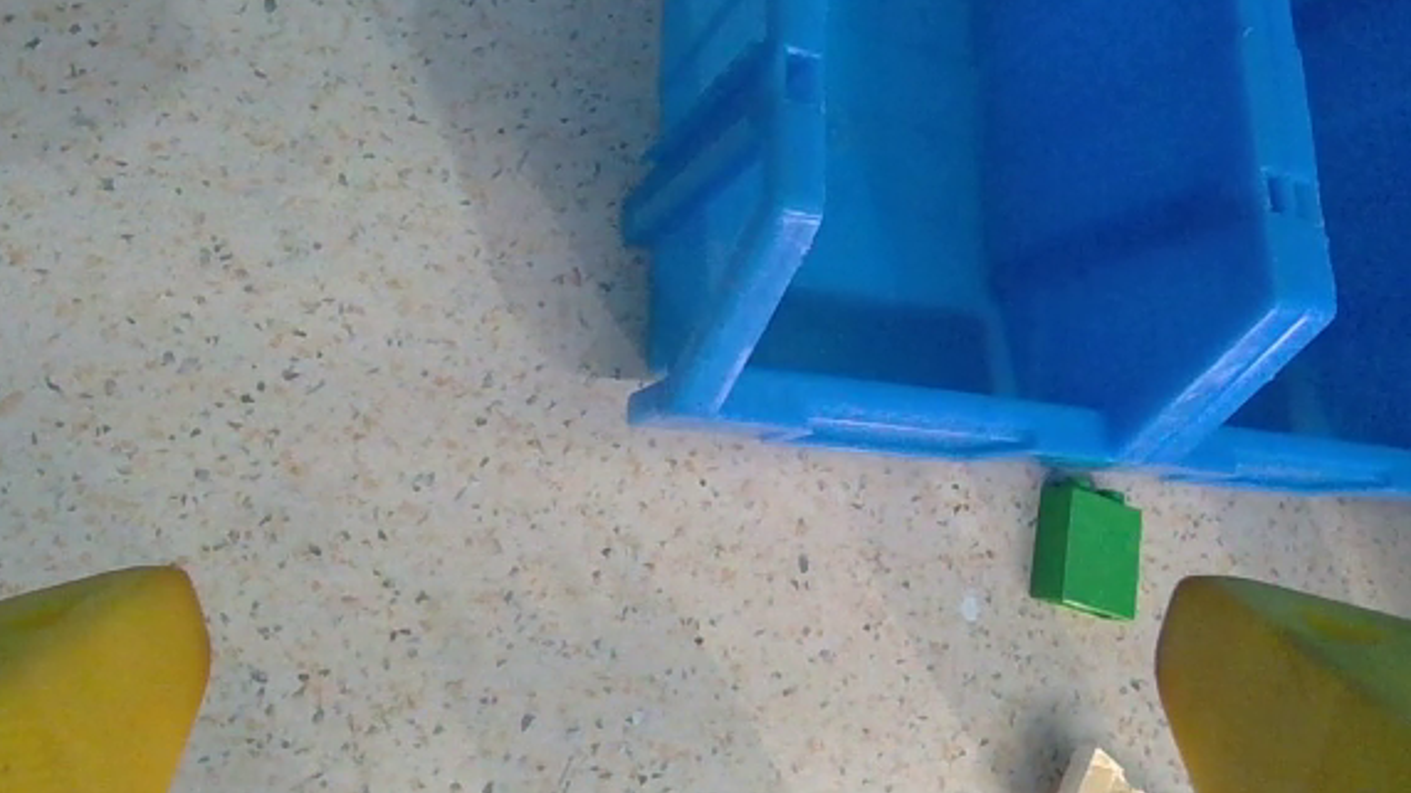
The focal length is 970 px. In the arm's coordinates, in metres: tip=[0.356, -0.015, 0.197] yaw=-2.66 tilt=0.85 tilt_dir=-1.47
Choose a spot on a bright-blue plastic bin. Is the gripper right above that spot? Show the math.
Bright-blue plastic bin: at (974, 198)
Where the gripper would land: (416, 587)
Gap right in the image ~ 0.190 m
Gap up in the image ~ 0.137 m
Image right, in the arm's axes = (cos(yaw), sin(yaw)) = (cos(-2.66), sin(-2.66)) = (-0.886, -0.463)
Image up, in the arm's axes = (-sin(yaw), cos(yaw)) = (0.463, -0.886)
Move = gap right * image right + gap up * image up = 0.190 * (-0.886, -0.463) + 0.137 * (0.463, -0.886) = (-0.105, -0.209) m
Target = tip + move = (0.356, -0.015) + (-0.105, -0.209) = (0.251, -0.224) m
Distance to move = sqrt((-0.105)**2 + (-0.209)**2) = 0.234 m
Lined up (within 0.02 m)? 0.234 >= 0.02, so no
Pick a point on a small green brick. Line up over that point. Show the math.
Small green brick: at (1090, 532)
Where the gripper would land: (416, 587)
Gap right in the image ~ 0.220 m
Gap up in the image ~ 0.017 m
Image right, in the arm's axes = (cos(yaw), sin(yaw)) = (cos(-2.66), sin(-2.66)) = (-0.886, -0.463)
Image up, in the arm's axes = (-sin(yaw), cos(yaw)) = (0.463, -0.886)
Move = gap right * image right + gap up * image up = 0.220 * (-0.886, -0.463) + 0.017 * (0.463, -0.886) = (-0.187, -0.117) m
Target = tip + move = (0.356, -0.015) + (-0.187, -0.117) = (0.169, -0.132) m
Distance to move = sqrt((-0.187)**2 + (-0.117)**2) = 0.221 m
Lined up before moving (within 0.02 m)? 0.221 >= 0.02, so no
